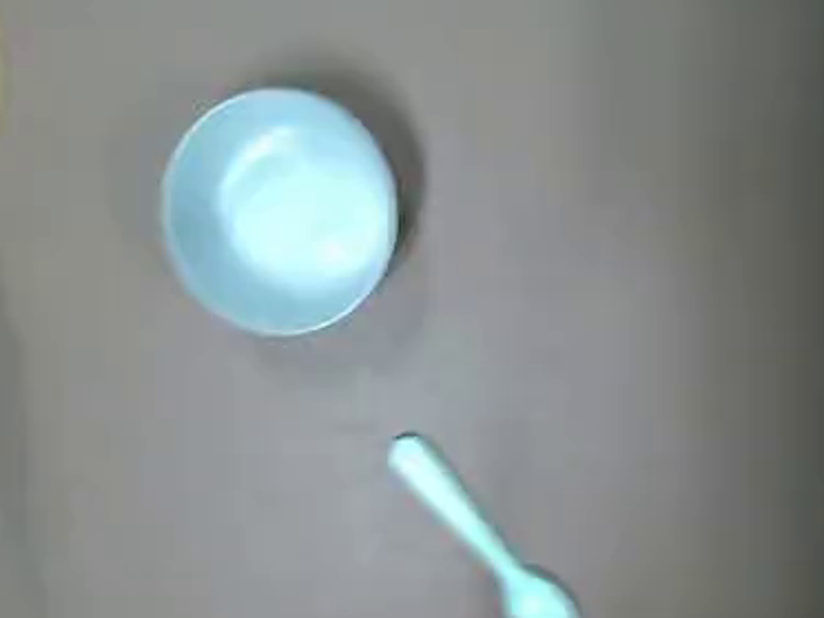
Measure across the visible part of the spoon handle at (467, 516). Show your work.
Actual span ≈ 10.6 cm
Edge pixels: (394, 440), (517, 568)
Apparent span = √((517 - 394)² + (568 - 440)²) = 178 px
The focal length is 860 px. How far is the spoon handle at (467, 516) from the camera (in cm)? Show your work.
Distance from the camera = focal length · actual span / apparent span = 860 · 10.6 / 178 = 51.2 cm
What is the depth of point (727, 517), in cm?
48.7
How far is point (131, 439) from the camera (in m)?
0.531
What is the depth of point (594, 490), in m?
0.495
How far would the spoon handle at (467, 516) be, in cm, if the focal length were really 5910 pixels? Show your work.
Distance from the camera = focal length · actual span / apparent span = 5910 · 10.6 / 178 = 351.9 cm
